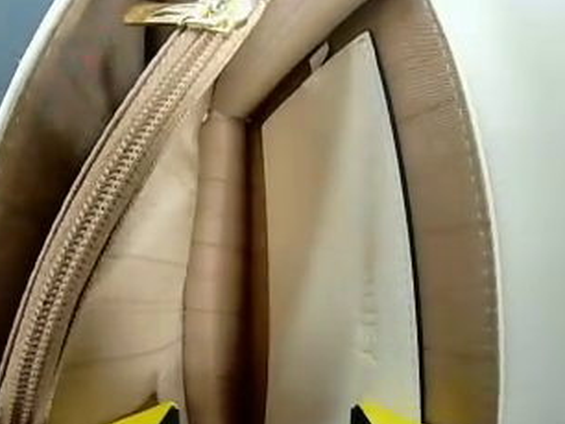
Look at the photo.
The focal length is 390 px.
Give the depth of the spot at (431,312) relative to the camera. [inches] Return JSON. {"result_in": 4.0}
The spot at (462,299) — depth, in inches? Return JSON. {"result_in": 3.7}
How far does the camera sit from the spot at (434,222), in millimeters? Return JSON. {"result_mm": 103}
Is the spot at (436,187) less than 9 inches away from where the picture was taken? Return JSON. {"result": true}
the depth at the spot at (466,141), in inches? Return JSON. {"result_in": 3.8}
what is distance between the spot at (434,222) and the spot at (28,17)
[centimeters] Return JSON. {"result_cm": 18.8}
